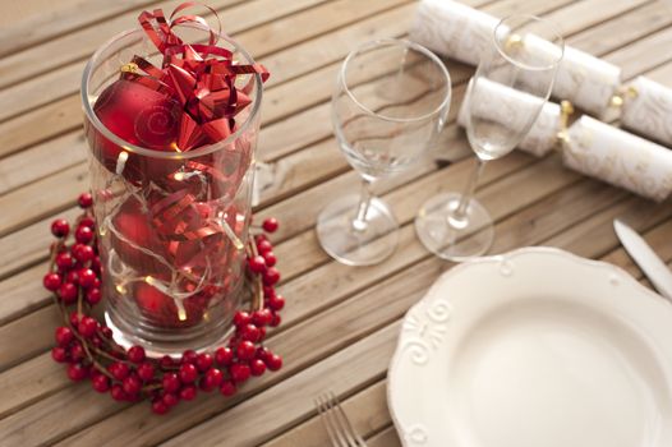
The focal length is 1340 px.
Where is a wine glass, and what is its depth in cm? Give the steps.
Pixel: (495, 128)
Opposite edges: (441, 256), (538, 18)
Apparent size = √((538 - 441)² + (256 - 18)²) = 257 px
True size ≈ 19.6 cm
Distance from the camera = focal length · true size / apparent size = 1340 · 19.6 / 257 = 102.2 cm
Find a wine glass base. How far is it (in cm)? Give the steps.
Pixel: (357, 239)
Opposite edges: (317, 224), (397, 239)
Apparent size = √((397 - 317)² + (239 - 224)²) = 81 px
True size ≈ 6.7 cm
Distance from the camera = focal length · true size / apparent size = 1340 · 6.7 / 81 = 110.8 cm
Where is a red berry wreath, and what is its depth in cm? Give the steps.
Pixel: (133, 362)
Opposite edges: (46, 287), (281, 359)
Apparent size = √((281 - 46)² + (359 - 287)²) = 246 px
True size ≈ 18.3 cm
Distance from the camera = focal length · true size / apparent size = 1340 · 18.3 / 246 = 99.7 cm
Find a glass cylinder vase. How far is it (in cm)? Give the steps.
Pixel: (166, 206)
Opposite edges: (141, 30), (184, 349)
Apparent size = √((184 - 141)² + (349 - 30)²) = 322 px
True size ≈ 21.7 cm
Distance from the camera = focal length · true size / apparent size = 1340 · 21.7 / 322 = 90.3 cm
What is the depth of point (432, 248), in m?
1.103
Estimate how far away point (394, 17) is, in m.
1.251
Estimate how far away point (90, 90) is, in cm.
88.2
